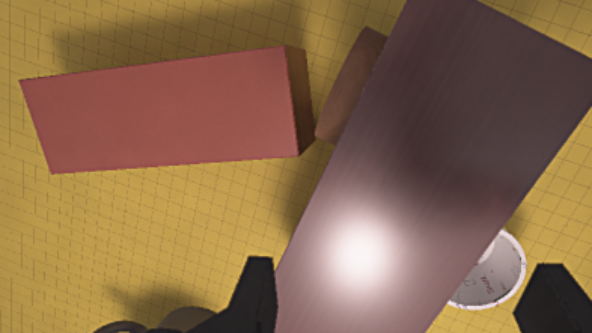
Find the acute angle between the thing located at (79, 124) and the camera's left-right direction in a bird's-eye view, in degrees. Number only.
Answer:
7
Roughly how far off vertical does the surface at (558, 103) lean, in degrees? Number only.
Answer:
90
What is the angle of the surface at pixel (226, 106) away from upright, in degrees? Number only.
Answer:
90
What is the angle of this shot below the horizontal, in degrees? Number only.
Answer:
71
